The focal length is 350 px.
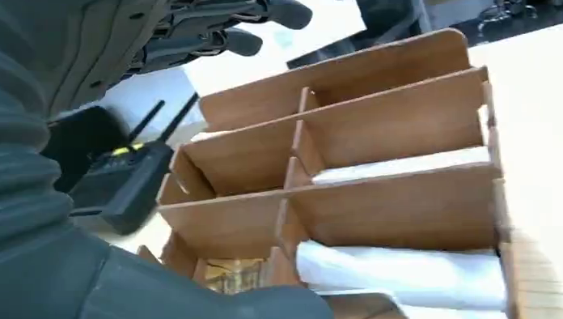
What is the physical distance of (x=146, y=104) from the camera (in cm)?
69.0

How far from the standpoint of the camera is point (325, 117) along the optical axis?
0.20m

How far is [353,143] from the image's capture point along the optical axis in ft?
0.67

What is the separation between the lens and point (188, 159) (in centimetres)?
25.5

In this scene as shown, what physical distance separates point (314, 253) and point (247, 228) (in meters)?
0.05

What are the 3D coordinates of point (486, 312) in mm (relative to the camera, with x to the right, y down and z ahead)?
(79, 59, 132)

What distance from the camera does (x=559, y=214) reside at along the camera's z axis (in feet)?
0.69

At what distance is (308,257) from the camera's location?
0.573ft

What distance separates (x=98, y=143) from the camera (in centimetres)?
72.7

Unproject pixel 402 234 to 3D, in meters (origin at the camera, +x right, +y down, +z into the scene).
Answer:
(0.060, 0.037, 0.171)

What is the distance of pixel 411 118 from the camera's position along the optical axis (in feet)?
0.60

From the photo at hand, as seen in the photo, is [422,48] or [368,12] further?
[368,12]

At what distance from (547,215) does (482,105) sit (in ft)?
0.34

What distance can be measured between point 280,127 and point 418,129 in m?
0.08

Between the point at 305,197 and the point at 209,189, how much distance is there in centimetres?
11.1

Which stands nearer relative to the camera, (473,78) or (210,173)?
(473,78)

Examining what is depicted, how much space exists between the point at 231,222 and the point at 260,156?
0.155 ft

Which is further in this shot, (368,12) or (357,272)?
(368,12)

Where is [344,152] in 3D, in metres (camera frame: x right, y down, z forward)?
(0.038, -0.004, 0.209)

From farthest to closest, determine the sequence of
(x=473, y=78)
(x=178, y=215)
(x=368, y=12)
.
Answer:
(x=368, y=12) → (x=178, y=215) → (x=473, y=78)

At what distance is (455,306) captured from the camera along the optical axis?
140 mm

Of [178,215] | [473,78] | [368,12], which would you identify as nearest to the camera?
[473,78]

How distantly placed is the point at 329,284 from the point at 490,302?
0.07m
